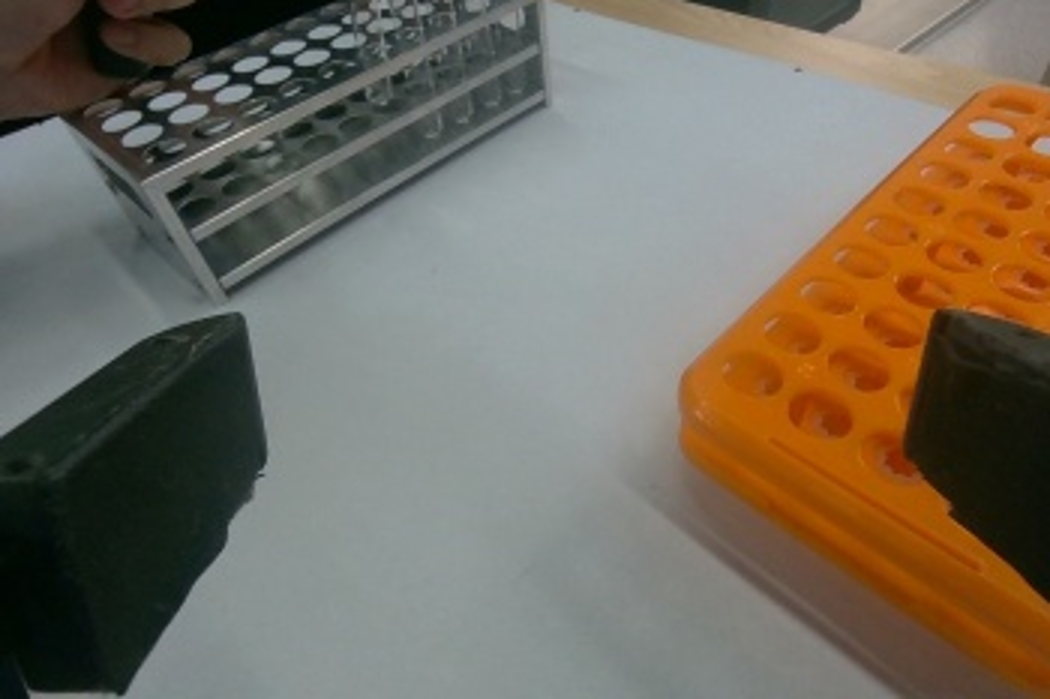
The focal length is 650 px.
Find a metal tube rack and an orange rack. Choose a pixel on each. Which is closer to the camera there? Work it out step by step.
Metal tube rack: pixel (247, 148), depth ≈ 32.2 cm
Orange rack: pixel (1012, 226), depth ≈ 23.3 cm
Depths: 23.3 < 32.2
Closer: orange rack
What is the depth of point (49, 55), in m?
0.291
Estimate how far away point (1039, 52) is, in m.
1.809
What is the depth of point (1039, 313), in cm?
20.4
